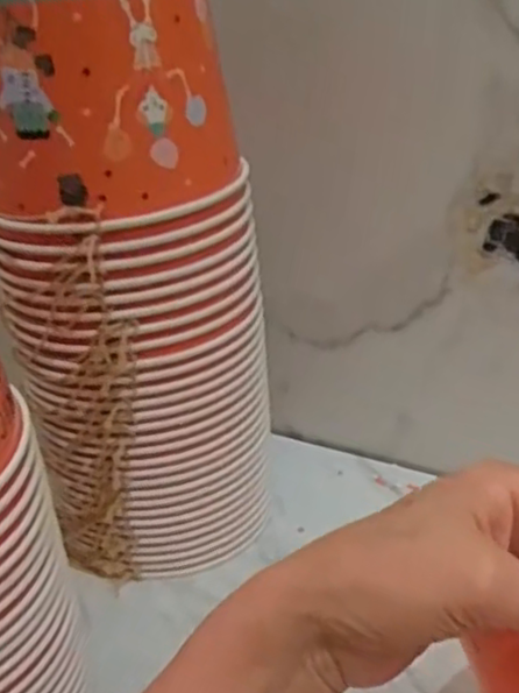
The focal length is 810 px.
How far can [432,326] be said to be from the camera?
0.589m

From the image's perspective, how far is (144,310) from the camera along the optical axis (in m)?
0.467

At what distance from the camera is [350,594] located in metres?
0.260

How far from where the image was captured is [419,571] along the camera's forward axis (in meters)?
0.258

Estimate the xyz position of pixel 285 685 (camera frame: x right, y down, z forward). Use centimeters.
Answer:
(0.9, 12.1, 27.7)

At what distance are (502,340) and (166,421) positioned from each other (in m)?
0.241

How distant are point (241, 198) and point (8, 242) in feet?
0.464

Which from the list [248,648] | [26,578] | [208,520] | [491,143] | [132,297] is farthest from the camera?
[208,520]

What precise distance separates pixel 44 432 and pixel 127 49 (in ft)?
0.774

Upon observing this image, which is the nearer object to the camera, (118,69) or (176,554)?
(118,69)

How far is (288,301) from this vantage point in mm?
622

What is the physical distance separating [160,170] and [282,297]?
8.01 inches

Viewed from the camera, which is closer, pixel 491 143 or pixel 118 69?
pixel 118 69

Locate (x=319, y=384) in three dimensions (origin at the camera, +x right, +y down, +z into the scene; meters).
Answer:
(0.049, 0.032, 0.661)

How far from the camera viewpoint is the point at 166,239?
0.465 meters

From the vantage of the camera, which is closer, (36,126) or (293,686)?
(293,686)

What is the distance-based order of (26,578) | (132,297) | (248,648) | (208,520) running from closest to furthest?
(248,648), (26,578), (132,297), (208,520)

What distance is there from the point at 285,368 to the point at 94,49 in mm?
315

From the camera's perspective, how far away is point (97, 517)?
526 millimetres

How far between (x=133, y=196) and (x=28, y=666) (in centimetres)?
25.1

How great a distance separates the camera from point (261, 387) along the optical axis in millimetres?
565

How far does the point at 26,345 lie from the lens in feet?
1.636

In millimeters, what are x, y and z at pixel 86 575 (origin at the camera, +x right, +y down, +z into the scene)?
(-115, 153, 527)
